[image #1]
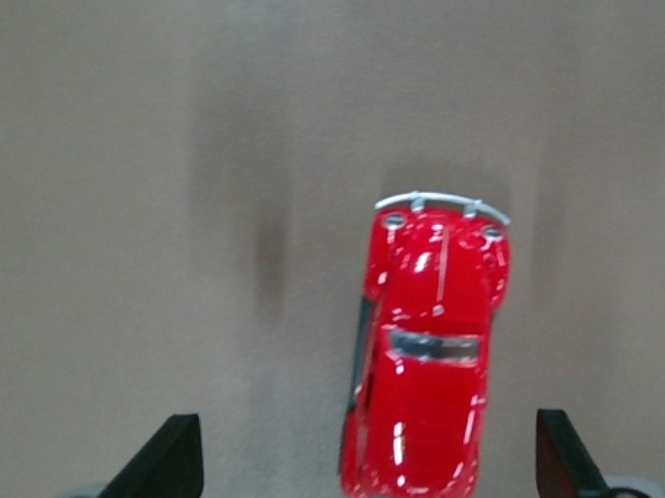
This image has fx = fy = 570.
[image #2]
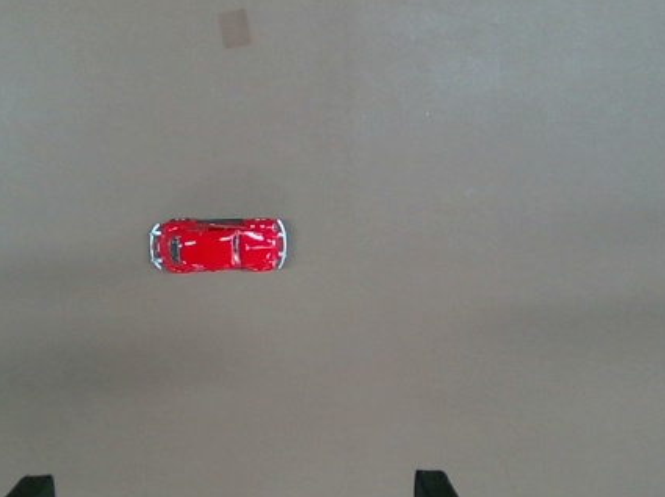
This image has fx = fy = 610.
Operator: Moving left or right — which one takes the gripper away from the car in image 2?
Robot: right
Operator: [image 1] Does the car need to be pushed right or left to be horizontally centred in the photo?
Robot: left
